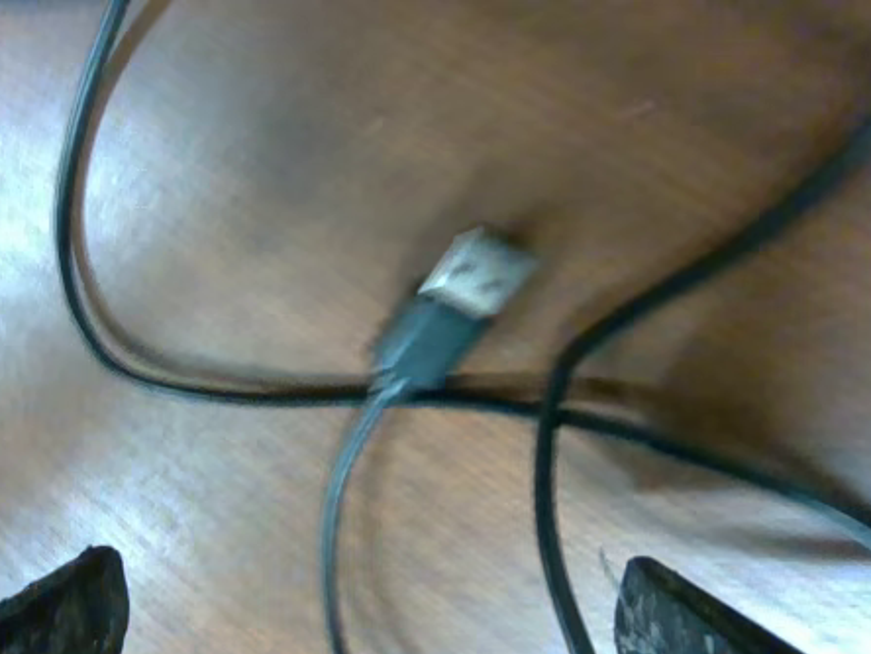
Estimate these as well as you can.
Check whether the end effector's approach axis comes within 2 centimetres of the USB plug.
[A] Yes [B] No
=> [B] No
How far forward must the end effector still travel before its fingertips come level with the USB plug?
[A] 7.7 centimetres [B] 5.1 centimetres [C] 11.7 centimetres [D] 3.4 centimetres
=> [D] 3.4 centimetres
